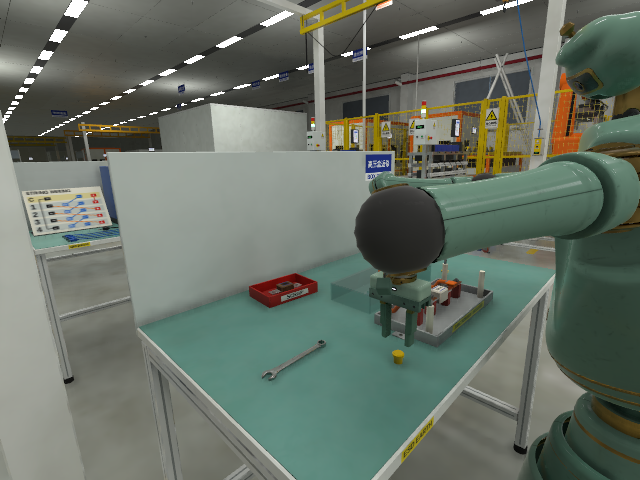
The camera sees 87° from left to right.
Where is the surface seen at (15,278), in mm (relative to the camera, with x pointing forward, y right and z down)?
(881, -797, 101)

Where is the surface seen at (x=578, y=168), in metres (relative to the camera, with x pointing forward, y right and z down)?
(0.375, 0.288, -0.080)

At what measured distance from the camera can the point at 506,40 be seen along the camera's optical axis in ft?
36.810

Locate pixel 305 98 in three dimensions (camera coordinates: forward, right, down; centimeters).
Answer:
(2052.2, -88.5, -863.5)

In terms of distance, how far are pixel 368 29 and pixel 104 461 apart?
11.376m

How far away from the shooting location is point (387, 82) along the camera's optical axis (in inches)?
648.39

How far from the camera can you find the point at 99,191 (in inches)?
92.42

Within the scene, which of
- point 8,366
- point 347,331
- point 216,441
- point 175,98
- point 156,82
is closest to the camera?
point 347,331

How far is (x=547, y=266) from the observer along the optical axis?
3700mm

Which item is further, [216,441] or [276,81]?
[276,81]

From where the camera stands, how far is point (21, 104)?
20.448 meters

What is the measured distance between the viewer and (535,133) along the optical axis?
4.595 m

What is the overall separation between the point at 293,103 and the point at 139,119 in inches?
620.12

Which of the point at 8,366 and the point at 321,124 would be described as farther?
the point at 321,124

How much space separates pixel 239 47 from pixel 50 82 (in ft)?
34.061

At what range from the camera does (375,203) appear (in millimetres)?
324

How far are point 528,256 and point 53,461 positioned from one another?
4551mm

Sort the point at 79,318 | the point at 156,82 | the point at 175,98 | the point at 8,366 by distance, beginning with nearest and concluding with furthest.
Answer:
1. the point at 8,366
2. the point at 79,318
3. the point at 156,82
4. the point at 175,98

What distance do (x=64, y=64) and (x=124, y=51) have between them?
3.260 metres

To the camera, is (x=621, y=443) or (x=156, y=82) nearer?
(x=621, y=443)

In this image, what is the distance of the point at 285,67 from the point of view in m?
13.794

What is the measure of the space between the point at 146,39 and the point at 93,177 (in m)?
10.352

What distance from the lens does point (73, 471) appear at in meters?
1.045
